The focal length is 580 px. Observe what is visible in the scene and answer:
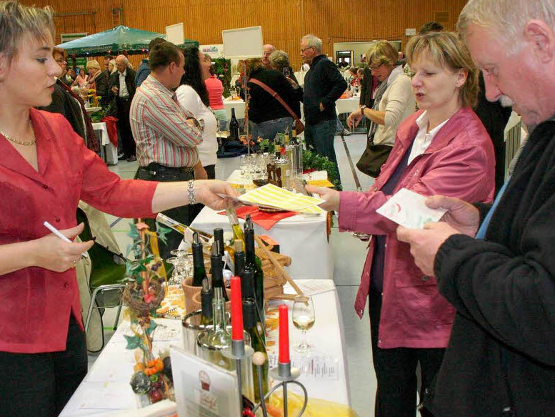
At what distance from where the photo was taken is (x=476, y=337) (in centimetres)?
110

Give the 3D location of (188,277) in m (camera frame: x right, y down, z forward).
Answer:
(-0.30, 0.24, 1.98)

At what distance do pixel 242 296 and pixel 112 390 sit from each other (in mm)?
485

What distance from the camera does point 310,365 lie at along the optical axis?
1708 millimetres

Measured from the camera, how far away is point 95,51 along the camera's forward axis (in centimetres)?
1175

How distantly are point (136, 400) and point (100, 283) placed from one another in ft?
7.61

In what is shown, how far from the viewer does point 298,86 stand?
776 cm

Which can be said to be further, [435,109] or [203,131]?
[203,131]

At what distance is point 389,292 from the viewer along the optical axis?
6.88 feet

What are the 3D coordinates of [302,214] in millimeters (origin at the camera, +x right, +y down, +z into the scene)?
(144, 34, 3351)

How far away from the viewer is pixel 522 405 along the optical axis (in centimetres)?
104

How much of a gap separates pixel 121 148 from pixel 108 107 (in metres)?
0.95

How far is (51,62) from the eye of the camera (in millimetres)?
1691

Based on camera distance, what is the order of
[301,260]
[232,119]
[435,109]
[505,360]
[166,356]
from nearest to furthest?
[505,360], [166,356], [435,109], [301,260], [232,119]

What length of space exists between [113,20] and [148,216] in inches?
780

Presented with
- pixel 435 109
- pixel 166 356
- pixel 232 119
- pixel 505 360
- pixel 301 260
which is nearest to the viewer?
pixel 505 360

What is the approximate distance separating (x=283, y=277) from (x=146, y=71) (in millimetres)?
4642

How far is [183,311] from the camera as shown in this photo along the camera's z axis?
2.09 meters

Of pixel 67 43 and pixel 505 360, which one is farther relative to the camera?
pixel 67 43

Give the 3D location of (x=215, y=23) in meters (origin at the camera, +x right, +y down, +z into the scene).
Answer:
(-2.10, -6.24, 19.68)

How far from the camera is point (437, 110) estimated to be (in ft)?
7.04

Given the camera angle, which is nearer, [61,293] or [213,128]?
[61,293]

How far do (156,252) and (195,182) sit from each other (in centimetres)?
65
